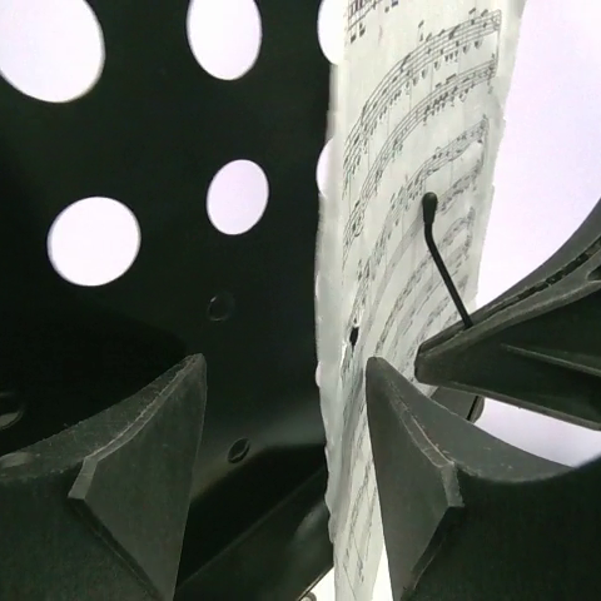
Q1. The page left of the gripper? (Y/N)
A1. N

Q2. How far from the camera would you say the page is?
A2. The camera is 15 centimeters from the page.

